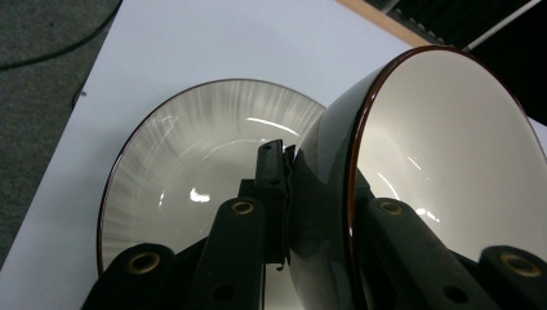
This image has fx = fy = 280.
<question>what is distance of the plate at (194,155) to the camera
(Unit: centimetres)</question>
<answer>Around 16.4 cm.</answer>
<question>what is distance of point (203,87) to the camera
(Unit: centimetres)</question>
<answer>Around 15.8 cm.</answer>
<question>what is distance of the bowl at (452,168) to the camera
(Unit: centimetres)</question>
<answer>Around 17.1 cm.</answer>
<question>what is distance of point (311,172) to the camera
(Unit: centimetres)</question>
<answer>Around 8.9 cm.</answer>
